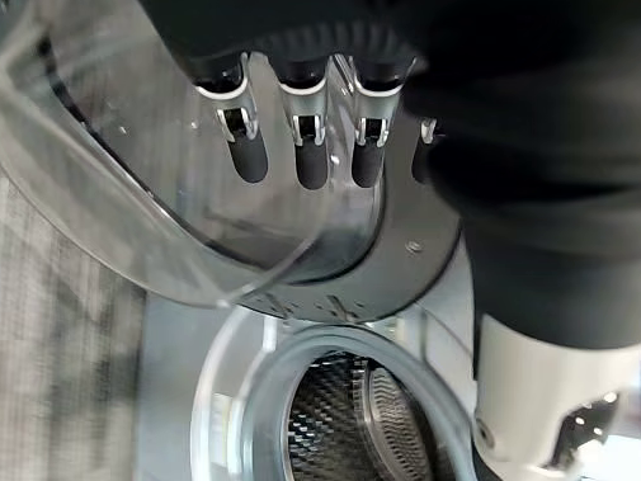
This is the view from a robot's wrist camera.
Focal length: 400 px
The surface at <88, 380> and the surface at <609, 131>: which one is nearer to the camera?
surface at <609, 131>

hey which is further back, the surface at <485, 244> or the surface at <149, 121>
surface at <149, 121>

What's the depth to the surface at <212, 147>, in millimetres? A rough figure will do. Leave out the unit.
333

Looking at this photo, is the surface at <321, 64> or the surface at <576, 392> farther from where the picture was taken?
surface at <321, 64>

